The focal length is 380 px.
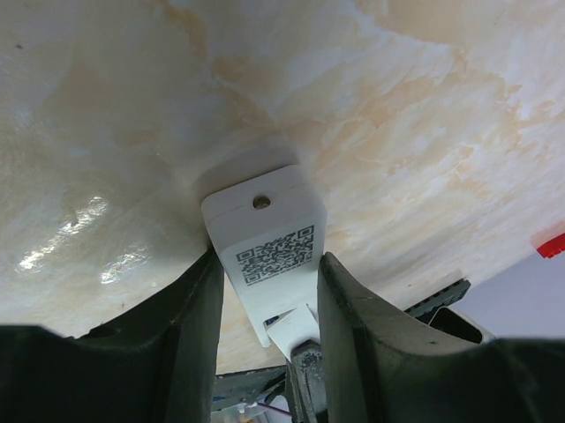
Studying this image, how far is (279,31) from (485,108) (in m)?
0.107

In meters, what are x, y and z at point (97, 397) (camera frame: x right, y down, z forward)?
(-0.023, 0.023, 0.046)

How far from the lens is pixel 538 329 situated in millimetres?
744

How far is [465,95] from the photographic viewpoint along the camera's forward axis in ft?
0.444

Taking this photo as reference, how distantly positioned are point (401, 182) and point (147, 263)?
113 millimetres

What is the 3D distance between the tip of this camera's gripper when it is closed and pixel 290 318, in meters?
0.056

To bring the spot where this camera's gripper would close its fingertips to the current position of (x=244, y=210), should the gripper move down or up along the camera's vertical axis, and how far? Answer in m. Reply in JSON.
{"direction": "up", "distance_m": 0.020}

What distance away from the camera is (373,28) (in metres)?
0.090

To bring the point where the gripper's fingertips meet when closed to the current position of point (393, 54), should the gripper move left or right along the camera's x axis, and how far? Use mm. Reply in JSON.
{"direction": "right", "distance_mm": 35}

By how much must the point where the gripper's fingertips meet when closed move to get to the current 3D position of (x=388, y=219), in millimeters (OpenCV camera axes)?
(63, -15, 59)

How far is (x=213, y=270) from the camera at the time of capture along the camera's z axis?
121 mm

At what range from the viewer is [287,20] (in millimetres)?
78

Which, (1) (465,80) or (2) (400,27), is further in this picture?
(1) (465,80)

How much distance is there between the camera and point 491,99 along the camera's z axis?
0.147 meters

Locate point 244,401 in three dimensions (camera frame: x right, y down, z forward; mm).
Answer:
(-55, 270, 538)

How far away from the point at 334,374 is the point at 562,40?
0.446ft

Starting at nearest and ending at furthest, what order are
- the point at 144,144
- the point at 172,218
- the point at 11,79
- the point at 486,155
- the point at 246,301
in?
1. the point at 11,79
2. the point at 144,144
3. the point at 172,218
4. the point at 246,301
5. the point at 486,155

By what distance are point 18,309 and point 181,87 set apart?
0.095 meters

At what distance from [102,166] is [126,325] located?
1.45 inches

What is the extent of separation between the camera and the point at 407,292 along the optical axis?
434 mm

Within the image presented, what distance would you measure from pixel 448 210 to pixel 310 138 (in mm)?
160

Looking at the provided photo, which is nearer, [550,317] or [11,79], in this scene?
[11,79]

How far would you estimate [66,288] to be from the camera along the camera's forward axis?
0.398 ft

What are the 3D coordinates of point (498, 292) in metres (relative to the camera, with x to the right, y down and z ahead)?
(0.437, 0.164, 0.785)

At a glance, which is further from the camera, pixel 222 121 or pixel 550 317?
pixel 550 317

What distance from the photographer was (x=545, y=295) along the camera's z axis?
754mm

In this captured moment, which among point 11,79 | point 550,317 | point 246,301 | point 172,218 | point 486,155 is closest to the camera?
point 11,79
